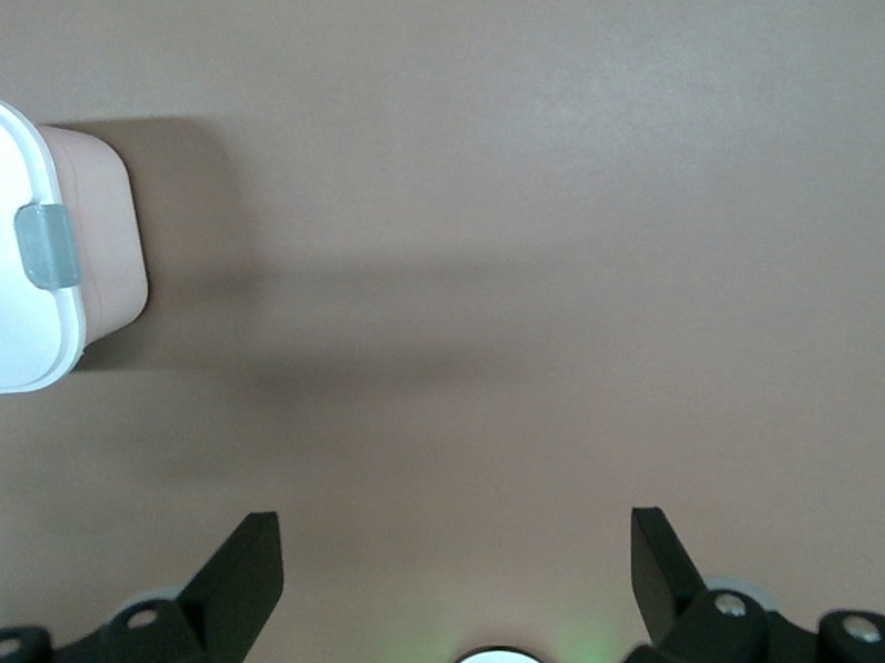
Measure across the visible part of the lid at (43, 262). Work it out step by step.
Actual size ≈ 20.2 cm
Opposite edges: (43, 139), (43, 386)
Size in pixels = 386 - 139 = 247 px
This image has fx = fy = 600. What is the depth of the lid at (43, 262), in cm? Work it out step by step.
Depth = focal length * actual size / size in pixels = 600 * 20.2 / 247 = 49.1 cm
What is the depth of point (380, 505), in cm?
65.9
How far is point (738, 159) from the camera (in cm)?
55.6
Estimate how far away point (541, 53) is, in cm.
54.6
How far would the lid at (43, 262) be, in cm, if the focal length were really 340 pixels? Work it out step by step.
Depth = focal length * actual size / size in pixels = 340 * 20.2 / 247 = 27.8 cm
